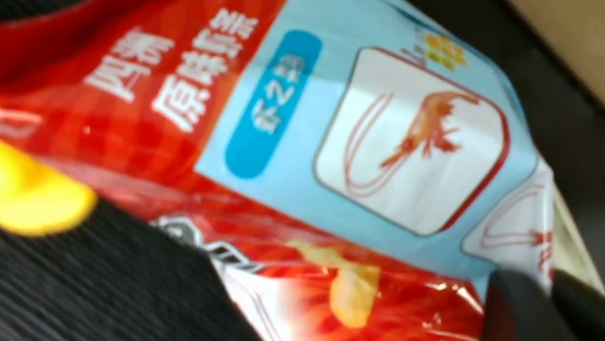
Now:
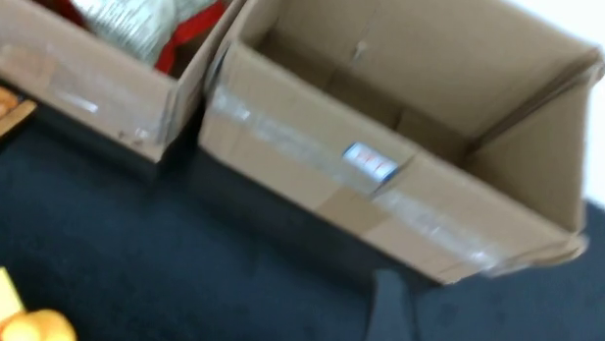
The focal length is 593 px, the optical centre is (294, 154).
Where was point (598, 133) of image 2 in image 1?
out of view
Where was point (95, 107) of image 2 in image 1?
out of view
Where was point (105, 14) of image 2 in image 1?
out of view
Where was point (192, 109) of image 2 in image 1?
out of view
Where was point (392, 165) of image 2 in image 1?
out of view
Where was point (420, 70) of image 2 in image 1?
out of view
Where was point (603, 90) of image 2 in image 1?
out of view
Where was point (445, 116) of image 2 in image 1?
out of view
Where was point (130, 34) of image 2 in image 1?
out of view
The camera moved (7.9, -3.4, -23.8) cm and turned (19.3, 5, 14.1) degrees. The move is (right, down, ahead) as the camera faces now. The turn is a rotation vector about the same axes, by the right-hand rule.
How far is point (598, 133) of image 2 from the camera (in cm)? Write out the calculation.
Match in image 1: out of view, so can't triangulate
Depth: about 65.4 cm
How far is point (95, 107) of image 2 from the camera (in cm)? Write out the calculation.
Match in image 1: out of view, so can't triangulate
Depth: about 50.3 cm
